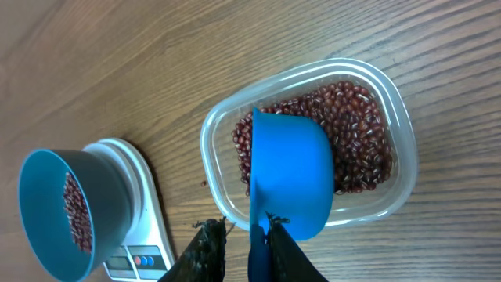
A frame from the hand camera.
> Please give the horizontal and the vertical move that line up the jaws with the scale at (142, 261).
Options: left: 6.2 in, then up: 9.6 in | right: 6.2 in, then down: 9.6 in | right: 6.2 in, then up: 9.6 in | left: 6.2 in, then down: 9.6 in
left: 6.2 in, then down: 9.6 in
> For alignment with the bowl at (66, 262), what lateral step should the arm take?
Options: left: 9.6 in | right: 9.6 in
left: 9.6 in
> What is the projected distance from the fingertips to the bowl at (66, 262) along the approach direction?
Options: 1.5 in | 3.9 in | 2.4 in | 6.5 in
6.5 in
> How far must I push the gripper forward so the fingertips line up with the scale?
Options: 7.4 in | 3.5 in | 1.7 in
7.4 in
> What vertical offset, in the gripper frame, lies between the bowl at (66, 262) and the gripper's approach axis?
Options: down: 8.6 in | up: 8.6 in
down: 8.6 in
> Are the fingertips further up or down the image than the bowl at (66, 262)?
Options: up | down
up
